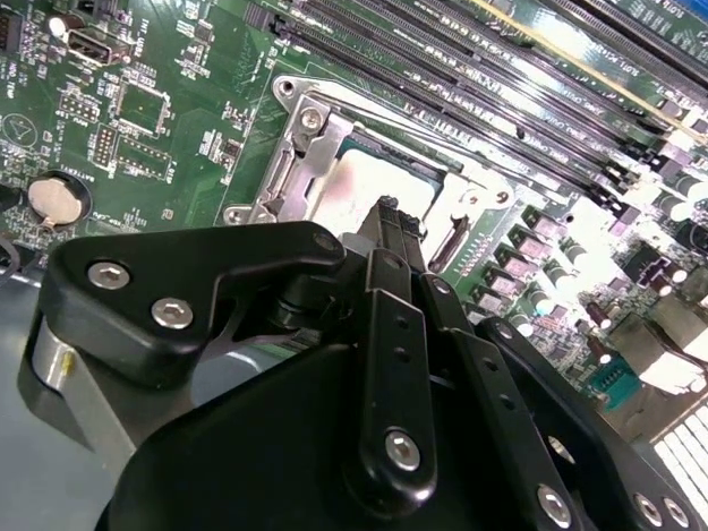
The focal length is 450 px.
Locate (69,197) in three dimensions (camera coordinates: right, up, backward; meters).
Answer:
(-0.111, 0.027, -0.174)

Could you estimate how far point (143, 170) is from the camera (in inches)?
6.91

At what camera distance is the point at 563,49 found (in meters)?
0.153

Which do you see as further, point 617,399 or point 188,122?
point 617,399

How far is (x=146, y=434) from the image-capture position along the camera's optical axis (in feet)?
0.210

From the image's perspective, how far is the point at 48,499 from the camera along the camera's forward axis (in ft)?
0.890

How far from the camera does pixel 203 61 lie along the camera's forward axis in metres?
0.156

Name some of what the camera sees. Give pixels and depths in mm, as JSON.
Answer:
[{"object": "cpu", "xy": [373, 179], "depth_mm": 169}]

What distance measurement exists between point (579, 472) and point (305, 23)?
0.485 feet

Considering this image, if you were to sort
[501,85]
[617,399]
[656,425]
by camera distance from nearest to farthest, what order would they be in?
[501,85] → [656,425] → [617,399]

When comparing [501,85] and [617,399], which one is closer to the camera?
[501,85]

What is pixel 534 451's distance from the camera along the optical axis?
0.074 metres

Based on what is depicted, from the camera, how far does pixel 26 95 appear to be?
161mm

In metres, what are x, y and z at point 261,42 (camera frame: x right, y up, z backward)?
(-0.032, 0.077, -0.153)

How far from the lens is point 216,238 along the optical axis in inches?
3.69

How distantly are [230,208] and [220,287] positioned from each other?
0.104 metres

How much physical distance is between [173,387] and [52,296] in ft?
0.076

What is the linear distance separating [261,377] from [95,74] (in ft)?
0.467
